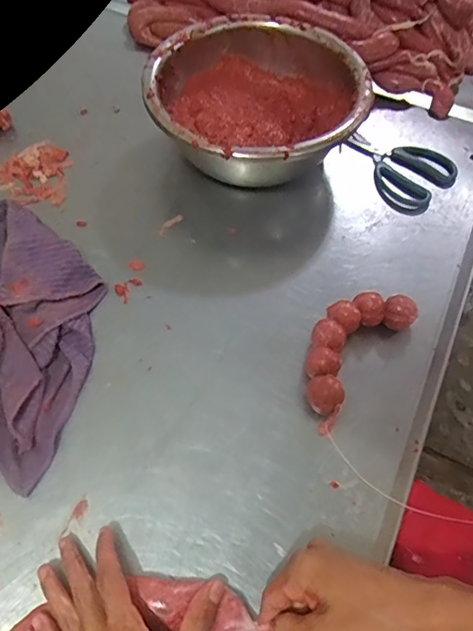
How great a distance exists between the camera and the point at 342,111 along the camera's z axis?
2.212 feet

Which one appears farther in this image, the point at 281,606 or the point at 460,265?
the point at 460,265

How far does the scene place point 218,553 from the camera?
431mm

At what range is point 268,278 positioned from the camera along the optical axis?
60.1 centimetres

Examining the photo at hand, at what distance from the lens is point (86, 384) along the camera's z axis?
0.512m

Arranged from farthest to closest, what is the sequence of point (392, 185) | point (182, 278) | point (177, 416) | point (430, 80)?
point (430, 80) → point (392, 185) → point (182, 278) → point (177, 416)

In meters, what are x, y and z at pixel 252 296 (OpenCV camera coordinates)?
(0.019, -0.023, 0.579)

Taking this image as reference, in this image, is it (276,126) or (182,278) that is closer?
(182,278)

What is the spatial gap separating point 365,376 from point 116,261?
1.066 feet

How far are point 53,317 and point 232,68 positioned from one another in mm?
449

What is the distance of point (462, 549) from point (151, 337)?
36.8 cm

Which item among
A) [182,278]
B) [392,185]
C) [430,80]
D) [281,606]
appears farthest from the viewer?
[430,80]

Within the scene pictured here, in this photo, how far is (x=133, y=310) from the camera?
55.6 cm

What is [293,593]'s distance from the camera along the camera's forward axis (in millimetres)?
363

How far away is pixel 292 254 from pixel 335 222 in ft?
0.263

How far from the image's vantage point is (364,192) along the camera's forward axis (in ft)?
2.179

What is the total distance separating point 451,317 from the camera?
22.16 inches

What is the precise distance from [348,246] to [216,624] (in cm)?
43.8

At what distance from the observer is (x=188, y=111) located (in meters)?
0.660

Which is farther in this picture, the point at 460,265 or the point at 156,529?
the point at 460,265

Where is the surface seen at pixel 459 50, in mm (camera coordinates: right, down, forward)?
(348, -415, 750)

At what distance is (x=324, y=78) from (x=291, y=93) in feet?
0.162

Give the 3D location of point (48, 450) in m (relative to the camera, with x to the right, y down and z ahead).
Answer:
(-0.185, 0.132, 0.471)
